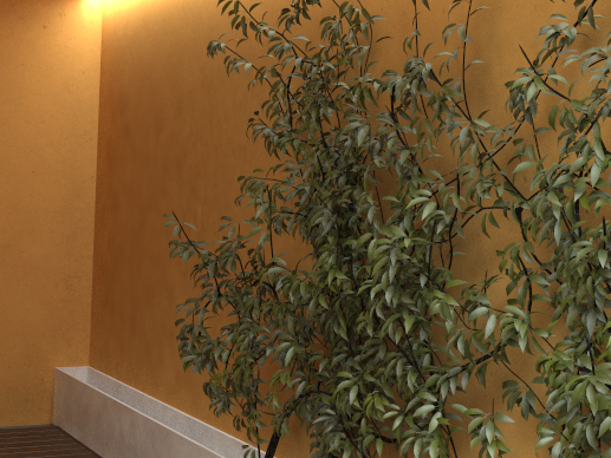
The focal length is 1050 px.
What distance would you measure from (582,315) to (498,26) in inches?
46.0

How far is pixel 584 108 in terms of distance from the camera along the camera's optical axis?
2983 mm

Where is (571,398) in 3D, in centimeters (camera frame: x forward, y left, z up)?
(295, -74, -47)

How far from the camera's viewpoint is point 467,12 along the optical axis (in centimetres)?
385

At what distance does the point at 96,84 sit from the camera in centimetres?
734

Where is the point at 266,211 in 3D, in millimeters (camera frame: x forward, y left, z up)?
(4020, 150, 66)

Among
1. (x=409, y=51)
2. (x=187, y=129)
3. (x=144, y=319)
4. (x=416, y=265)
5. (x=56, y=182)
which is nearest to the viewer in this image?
(x=416, y=265)

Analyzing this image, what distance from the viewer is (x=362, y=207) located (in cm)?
357

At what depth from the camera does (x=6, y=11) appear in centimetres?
700

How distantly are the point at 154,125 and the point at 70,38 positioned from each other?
1.25 m

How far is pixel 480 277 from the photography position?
147 inches

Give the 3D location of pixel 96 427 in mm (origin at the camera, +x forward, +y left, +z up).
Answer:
(6480, 1307, -1244)

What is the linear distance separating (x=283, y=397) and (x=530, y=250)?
1.98 metres

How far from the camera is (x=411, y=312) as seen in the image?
341cm

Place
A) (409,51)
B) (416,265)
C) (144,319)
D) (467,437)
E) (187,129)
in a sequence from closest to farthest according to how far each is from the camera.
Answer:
(416,265), (467,437), (409,51), (187,129), (144,319)

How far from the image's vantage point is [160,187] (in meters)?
6.34

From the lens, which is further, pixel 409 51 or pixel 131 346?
pixel 131 346

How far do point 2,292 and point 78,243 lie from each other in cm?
62

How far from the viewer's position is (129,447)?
5.98 m

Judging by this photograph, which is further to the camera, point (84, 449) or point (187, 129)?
point (84, 449)

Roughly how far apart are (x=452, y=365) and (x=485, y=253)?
0.45m

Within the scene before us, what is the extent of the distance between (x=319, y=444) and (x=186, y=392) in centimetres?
166
